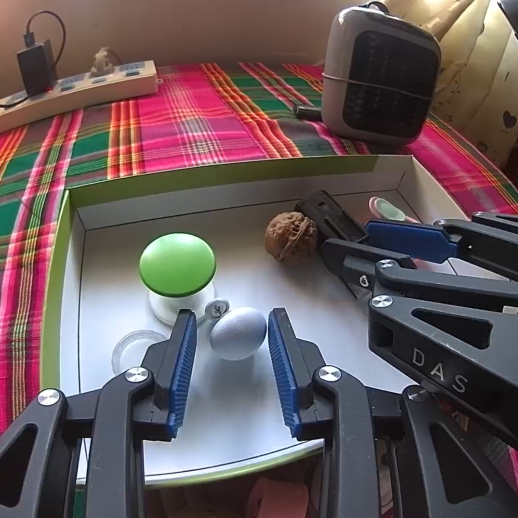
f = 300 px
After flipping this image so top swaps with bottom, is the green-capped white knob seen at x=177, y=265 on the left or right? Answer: left
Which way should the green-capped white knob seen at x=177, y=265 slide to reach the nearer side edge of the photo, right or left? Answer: left
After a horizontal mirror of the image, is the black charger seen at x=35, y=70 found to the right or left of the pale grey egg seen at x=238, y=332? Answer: right
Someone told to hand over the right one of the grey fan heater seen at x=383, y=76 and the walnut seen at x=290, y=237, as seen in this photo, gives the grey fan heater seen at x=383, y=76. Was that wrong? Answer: no
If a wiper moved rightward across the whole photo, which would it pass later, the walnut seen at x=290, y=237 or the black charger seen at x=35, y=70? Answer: the walnut
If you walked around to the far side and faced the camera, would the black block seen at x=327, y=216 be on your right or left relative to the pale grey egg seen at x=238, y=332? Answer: left
